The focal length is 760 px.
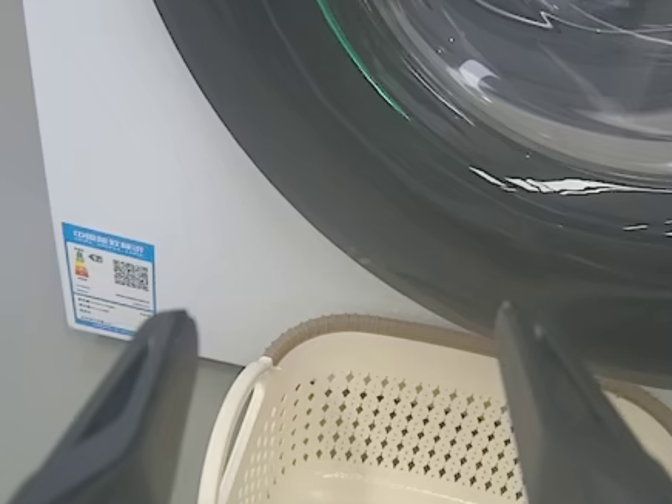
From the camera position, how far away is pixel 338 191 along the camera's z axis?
396mm

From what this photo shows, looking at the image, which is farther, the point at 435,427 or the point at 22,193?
the point at 22,193

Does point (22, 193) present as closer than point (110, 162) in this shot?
No

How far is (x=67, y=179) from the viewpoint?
47.5cm

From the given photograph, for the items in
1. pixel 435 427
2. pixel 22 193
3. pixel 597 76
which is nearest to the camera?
pixel 597 76

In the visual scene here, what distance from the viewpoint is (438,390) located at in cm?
50.6

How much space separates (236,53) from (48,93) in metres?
0.136

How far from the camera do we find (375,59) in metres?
0.365

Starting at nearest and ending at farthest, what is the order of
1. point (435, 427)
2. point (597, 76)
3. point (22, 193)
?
point (597, 76) < point (435, 427) < point (22, 193)

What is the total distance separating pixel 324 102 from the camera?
0.371 metres

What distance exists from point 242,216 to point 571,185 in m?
0.201

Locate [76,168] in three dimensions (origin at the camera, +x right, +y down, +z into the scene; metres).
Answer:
(-0.159, -0.051, 0.466)

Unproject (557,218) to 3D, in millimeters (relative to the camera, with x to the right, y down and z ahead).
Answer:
(112, -17, 378)

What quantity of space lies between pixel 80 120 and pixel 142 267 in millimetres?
118

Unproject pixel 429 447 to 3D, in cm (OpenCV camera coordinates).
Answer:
(6.6, 13.8, 53.9)

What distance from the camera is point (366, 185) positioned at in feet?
1.282

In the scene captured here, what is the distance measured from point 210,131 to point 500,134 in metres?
0.164

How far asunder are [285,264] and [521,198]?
174 millimetres

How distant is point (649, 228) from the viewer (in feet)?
1.208

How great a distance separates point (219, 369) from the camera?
58.5 cm

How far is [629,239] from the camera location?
0.372 m

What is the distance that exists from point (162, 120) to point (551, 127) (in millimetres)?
214
